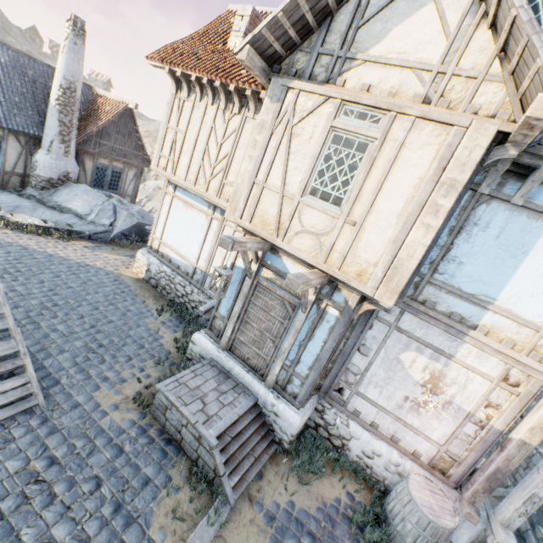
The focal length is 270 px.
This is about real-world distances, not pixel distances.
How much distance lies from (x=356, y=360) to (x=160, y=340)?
530cm

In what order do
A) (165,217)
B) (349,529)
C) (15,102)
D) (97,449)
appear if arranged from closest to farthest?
(97,449)
(349,529)
(165,217)
(15,102)

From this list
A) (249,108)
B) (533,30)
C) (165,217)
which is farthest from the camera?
(165,217)

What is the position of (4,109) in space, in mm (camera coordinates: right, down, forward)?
(-11103, -6725, 11297)

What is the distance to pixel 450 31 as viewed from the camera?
13.6 ft

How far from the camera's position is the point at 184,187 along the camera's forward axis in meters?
8.58

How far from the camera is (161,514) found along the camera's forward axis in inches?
164

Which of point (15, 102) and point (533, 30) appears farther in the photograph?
point (15, 102)

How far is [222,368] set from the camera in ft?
21.3

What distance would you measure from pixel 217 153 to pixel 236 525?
27.0ft

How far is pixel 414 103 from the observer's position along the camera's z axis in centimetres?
441

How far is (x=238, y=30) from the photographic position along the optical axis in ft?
25.6

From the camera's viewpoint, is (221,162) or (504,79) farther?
(221,162)

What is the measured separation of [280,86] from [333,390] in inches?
265

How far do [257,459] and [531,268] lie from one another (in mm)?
6163

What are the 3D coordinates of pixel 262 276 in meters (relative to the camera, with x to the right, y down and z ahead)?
(-0.20, 0.10, 6.09)

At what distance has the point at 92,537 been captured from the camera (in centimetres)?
367

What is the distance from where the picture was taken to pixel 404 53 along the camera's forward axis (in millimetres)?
4480

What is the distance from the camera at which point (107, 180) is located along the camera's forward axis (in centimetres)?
1544

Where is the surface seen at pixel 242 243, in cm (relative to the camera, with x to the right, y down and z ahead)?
(-54, -51, 501)

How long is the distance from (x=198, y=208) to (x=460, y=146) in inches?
284

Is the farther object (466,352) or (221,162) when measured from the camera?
(221,162)

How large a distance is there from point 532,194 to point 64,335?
1001cm
